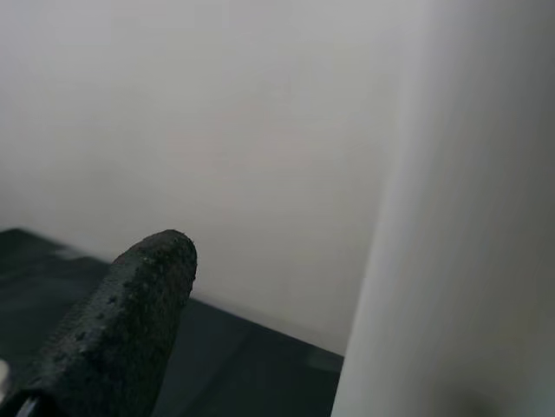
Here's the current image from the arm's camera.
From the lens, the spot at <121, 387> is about 0.061 m away.
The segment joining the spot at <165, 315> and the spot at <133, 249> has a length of 0.017 m.
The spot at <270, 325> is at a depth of 0.530 m.
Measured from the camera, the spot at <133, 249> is 0.081 m away.
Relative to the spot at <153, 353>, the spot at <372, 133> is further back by 0.330 m.
